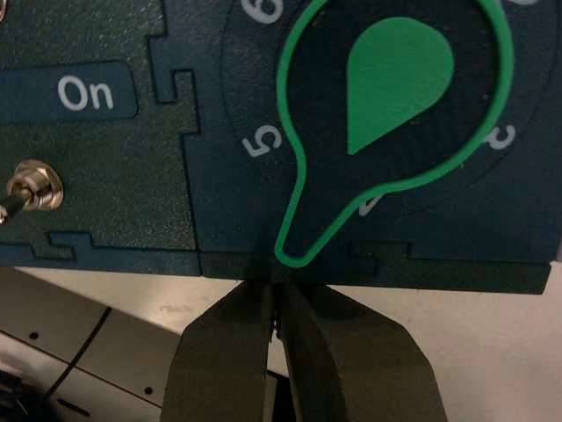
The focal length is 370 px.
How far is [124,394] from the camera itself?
1.363 feet

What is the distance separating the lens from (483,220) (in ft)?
0.324

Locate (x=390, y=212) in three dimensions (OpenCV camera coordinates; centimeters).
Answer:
(2.8, 0.0, 10.0)

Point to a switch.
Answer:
(26, 192)

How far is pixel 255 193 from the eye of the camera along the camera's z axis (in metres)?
0.102

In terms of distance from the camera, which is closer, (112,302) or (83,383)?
(112,302)

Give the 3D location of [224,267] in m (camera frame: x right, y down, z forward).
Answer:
(-0.018, 0.018, 0.115)

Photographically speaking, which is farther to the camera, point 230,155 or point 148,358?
point 148,358

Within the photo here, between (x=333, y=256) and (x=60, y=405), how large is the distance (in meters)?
0.494

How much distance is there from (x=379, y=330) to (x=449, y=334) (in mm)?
168

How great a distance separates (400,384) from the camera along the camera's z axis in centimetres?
7.2

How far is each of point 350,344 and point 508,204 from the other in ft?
0.176

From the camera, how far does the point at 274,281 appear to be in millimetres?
116

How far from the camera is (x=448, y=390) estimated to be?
248mm

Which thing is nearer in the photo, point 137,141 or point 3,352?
point 137,141

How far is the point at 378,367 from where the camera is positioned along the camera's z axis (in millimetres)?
73

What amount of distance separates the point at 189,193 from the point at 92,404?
452 millimetres
